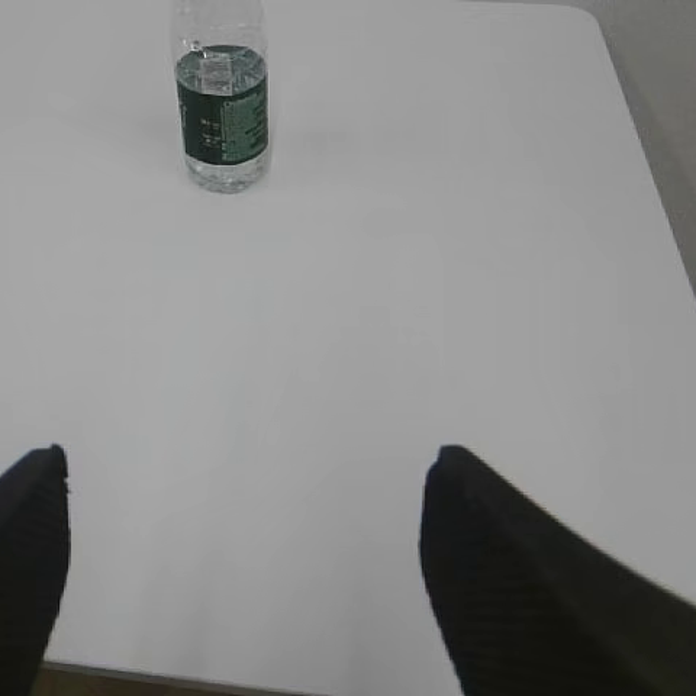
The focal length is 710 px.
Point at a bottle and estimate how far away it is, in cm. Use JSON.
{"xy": [221, 108], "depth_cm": 45.4}
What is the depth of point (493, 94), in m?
0.569
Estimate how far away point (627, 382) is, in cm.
40.0
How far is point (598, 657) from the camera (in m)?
0.072
